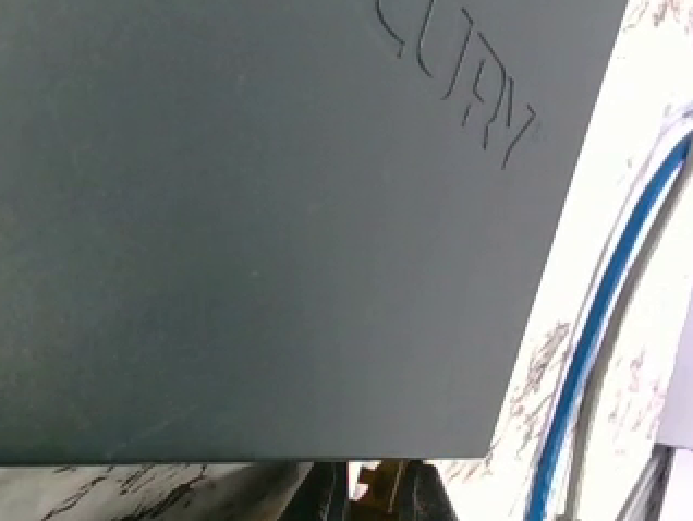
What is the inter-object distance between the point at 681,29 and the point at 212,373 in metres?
0.30

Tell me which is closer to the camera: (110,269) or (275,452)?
(110,269)

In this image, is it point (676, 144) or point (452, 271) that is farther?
point (676, 144)

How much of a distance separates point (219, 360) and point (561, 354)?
8.99 inches

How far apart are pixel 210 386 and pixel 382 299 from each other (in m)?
0.03

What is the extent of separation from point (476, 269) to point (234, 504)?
5.2 cm

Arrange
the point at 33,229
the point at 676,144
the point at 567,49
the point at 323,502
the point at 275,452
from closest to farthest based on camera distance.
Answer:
1. the point at 33,229
2. the point at 275,452
3. the point at 323,502
4. the point at 567,49
5. the point at 676,144

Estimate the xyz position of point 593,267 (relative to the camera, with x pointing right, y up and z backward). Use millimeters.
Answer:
(87, -2, -295)

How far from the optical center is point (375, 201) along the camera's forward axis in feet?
0.30

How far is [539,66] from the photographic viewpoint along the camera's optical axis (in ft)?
0.41

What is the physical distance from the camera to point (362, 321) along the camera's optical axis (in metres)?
0.10

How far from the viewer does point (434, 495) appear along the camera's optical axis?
0.369 feet

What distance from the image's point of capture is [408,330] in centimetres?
10.7

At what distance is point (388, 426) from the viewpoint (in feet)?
0.37

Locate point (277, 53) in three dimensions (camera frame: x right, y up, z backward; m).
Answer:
(-0.005, 0.016, -0.071)

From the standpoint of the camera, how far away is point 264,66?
0.07 metres

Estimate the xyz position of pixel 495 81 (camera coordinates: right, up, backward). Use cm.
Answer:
(1.9, 2.3, -11.2)

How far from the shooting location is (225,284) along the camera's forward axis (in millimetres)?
72

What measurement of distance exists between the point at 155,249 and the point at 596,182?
0.23m

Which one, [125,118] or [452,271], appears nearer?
[125,118]

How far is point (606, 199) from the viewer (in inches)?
11.27

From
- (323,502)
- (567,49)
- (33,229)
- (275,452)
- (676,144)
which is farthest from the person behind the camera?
(676,144)
